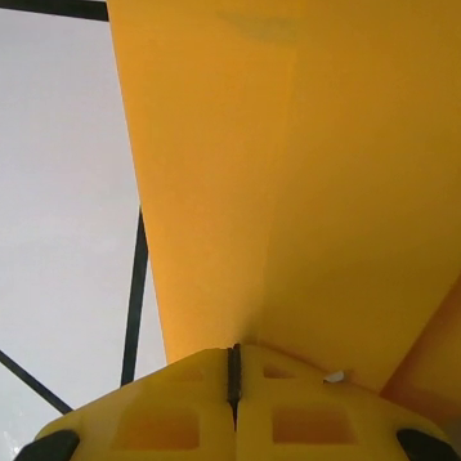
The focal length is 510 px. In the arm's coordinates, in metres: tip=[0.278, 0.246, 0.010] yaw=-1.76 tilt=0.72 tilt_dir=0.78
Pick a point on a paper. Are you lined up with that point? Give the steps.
Paper: pixel (367, 133)
Spot straight below the gripper: (236, 377)
Gap right in the image ~ 0.026 m
Gap up in the image ~ 0.043 m
Image right, in the arm's axes = (cos(yaw), sin(yaw)) = (cos(-1.76), sin(-1.76)) = (-0.188, -0.982)
Image up, in the arm's axes = (-sin(yaw), cos(yaw)) = (0.982, -0.188)
Move = gap right * image right + gap up * image up = 0.026 * (-0.188, -0.982) + 0.043 * (0.982, -0.188) = (0.037, -0.034) m
Goal = tip + move = (0.278, 0.246) + (0.037, -0.034) = (0.315, 0.212) m
Distance to move = sqrt(0.037**2 + (-0.034)**2) = 0.050 m
Lined up (within 0.02 m)? 0.050 >= 0.02, so no
